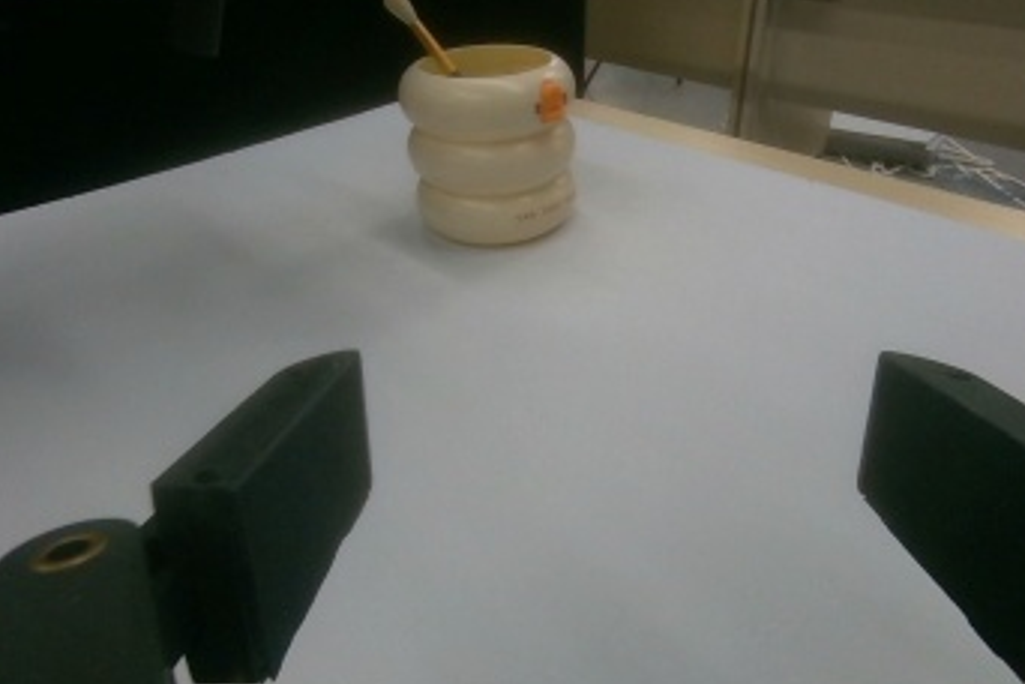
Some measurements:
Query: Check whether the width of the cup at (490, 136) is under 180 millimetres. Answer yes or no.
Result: yes
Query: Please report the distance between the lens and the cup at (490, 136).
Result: I'd say 35.7 centimetres.
